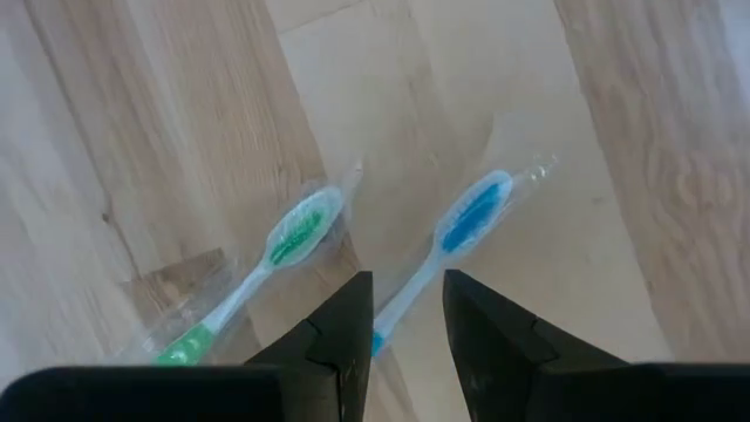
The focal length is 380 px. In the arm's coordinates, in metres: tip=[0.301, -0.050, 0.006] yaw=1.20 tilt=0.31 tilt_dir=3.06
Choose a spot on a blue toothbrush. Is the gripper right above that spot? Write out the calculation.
Blue toothbrush: at (466, 225)
Where the gripper would land: (412, 268)
Error right in the image ≈ 0.017 m
Error up in the image ≈ 0.015 m
Image right, in the arm's axes = (cos(yaw), sin(yaw)) = (cos(1.20), sin(1.20)) = (0.362, 0.932)
Image up, in the arm's axes = (-sin(yaw), cos(yaw)) = (-0.932, 0.362)
Move = error right × image right + error up × image up = 0.017 × (0.362, 0.932) + 0.015 × (-0.932, 0.362) = (-0.008, 0.021) m
New position = tip + move = (0.301, -0.050) + (-0.008, 0.021) = (0.293, -0.029) m
Distance to move = √((-0.008)² + 0.021²) = 0.022 m
Lined up (within 0.02 m)? 0.022 ≥ 0.02, so no
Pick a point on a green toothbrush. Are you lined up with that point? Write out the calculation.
Green toothbrush: at (293, 240)
Where the gripper would land: (412, 268)
Error right in the image ≈ -0.038 m
Error up in the image ≈ 0.010 m
Image right, in the arm's axes = (cos(yaw), sin(yaw)) = (cos(1.20), sin(1.20)) = (0.362, 0.932)
Image up, in the arm's axes = (-sin(yaw), cos(yaw)) = (-0.932, 0.362)
Move = error right × image right + error up × image up = -0.038 × (0.362, 0.932) + 0.010 × (-0.932, 0.362) = (-0.023, -0.032) m
New position = tip + move = (0.301, -0.050) + (-0.023, -0.032) = (0.278, -0.082) m
Distance to move = √((-0.023)² + (-0.032)²) = 0.039 m
Lined up (within 0.02 m)? 0.039 ≥ 0.02, so no
